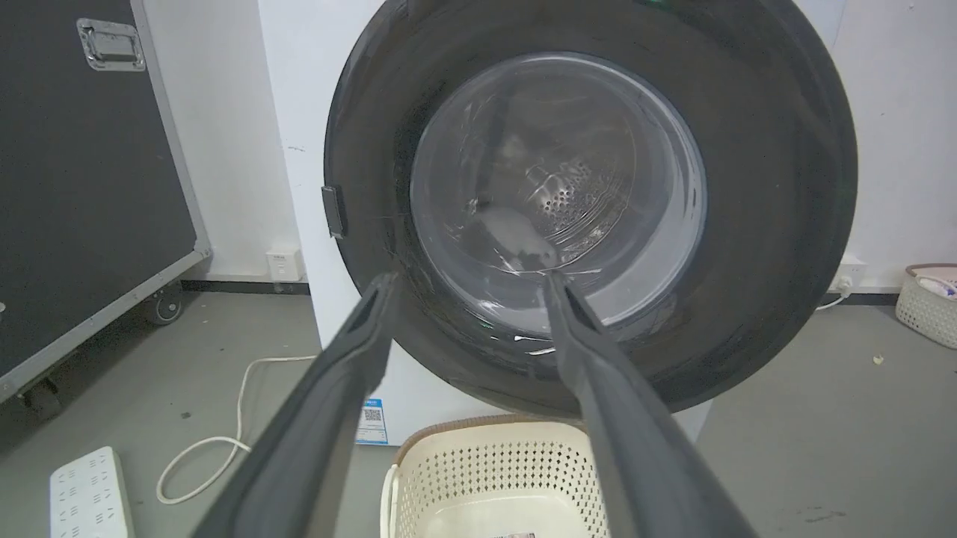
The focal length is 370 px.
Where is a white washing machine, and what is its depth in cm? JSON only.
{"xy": [606, 139], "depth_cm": 42.2}
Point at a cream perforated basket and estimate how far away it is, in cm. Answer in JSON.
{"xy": [493, 477], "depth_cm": 57.7}
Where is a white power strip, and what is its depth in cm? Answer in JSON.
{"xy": [87, 492], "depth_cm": 55.2}
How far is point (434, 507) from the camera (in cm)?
55.5
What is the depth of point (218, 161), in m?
0.997
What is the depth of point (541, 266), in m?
0.503
